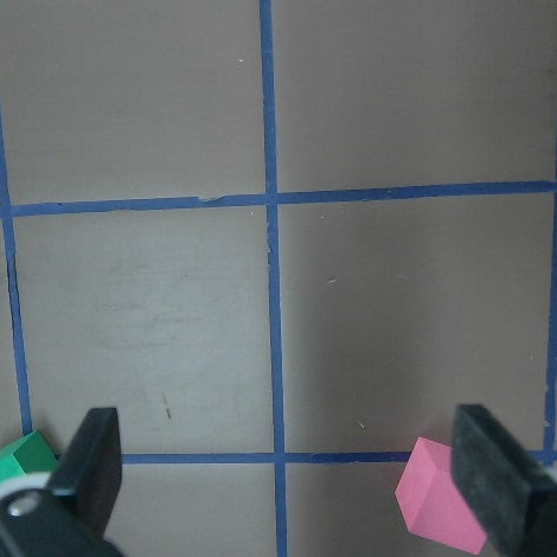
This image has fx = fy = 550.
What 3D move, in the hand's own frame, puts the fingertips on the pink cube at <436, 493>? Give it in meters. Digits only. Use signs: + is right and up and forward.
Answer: (0.136, -0.186, 0.254)
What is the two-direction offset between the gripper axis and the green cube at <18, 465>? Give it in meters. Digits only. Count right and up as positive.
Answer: (-0.218, -0.187)
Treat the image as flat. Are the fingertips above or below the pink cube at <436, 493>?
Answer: above
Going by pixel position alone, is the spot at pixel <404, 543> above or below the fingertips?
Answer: below
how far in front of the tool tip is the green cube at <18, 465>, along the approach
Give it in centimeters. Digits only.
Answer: 29.1
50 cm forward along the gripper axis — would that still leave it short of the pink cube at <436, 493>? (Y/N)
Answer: N
